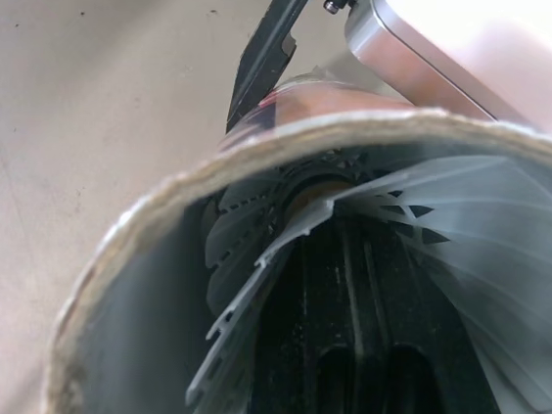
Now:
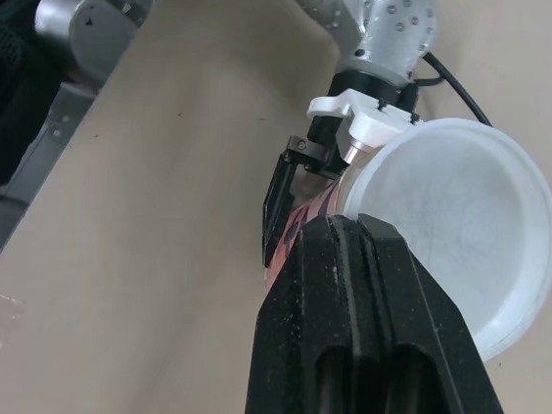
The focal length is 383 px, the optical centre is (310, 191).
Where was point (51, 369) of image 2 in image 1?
out of view
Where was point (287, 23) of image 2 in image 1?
out of view
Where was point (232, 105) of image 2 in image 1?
out of view
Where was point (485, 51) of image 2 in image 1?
out of view
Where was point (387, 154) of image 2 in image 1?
moved
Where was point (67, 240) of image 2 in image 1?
out of view
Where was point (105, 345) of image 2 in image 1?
out of view
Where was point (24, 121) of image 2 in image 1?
out of view
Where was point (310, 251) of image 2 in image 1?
on the gripper
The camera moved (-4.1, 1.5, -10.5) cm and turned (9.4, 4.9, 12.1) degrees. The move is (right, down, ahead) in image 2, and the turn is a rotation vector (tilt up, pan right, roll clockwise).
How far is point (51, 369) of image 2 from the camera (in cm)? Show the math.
In image 1: out of view, so can't triangulate
Depth: about 21.0 cm
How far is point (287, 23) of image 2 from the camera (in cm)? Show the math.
In image 1: out of view, so can't triangulate
Depth: about 29.9 cm
